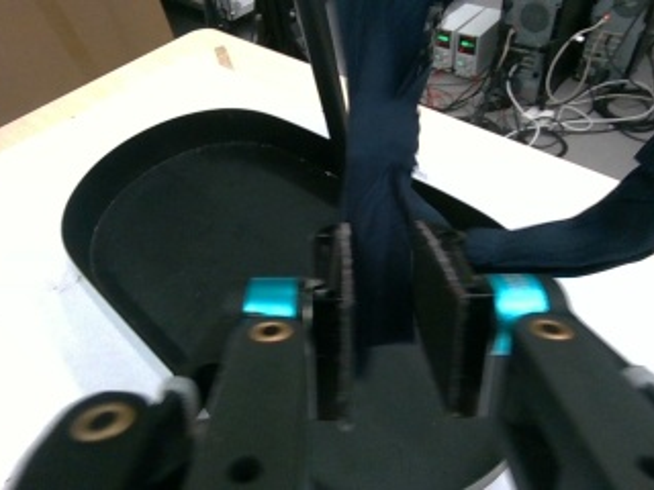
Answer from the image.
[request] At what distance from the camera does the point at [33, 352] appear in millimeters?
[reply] 240 mm
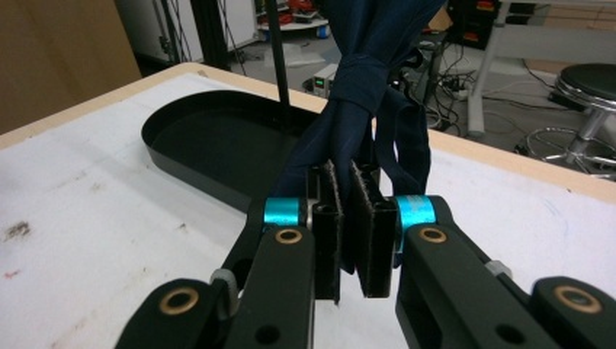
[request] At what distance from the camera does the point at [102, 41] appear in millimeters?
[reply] 1604 mm
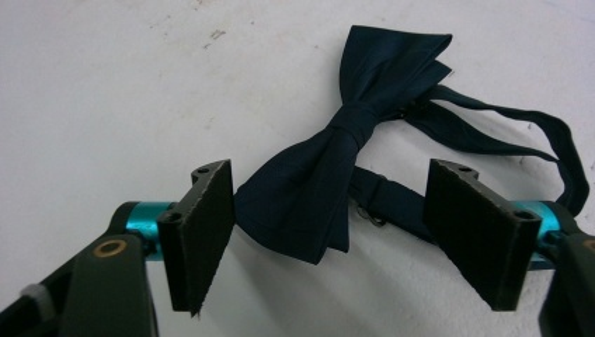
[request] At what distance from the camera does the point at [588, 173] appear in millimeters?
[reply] 130 mm
